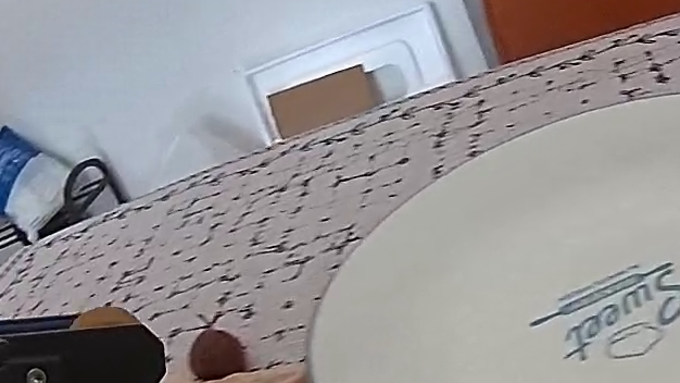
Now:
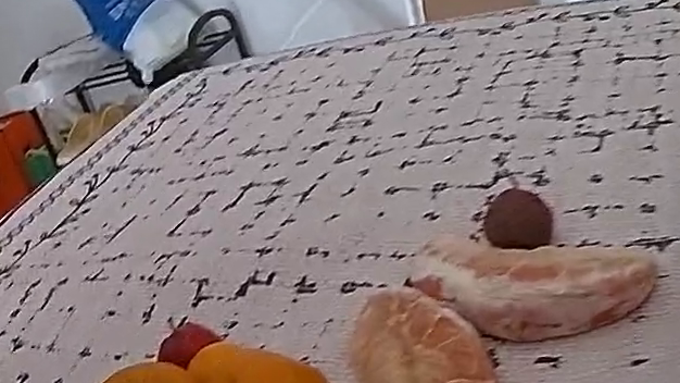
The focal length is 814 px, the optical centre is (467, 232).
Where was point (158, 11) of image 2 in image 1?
[32, 171]
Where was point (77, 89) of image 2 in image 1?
out of view
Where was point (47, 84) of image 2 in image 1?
out of view
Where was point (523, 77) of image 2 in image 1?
[260, 215]
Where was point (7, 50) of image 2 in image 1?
out of view
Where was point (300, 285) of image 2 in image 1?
out of view
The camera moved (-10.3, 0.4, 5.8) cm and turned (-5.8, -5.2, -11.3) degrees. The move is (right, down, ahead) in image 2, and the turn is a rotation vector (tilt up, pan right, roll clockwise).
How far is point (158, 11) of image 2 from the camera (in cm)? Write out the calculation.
Match in image 1: (32, 171)
Lens distortion: too large to triangulate
Estimated depth ≈ 187.2 cm
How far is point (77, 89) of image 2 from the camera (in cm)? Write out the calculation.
Match in image 1: out of view, so can't triangulate
Estimated depth ≈ 199.7 cm
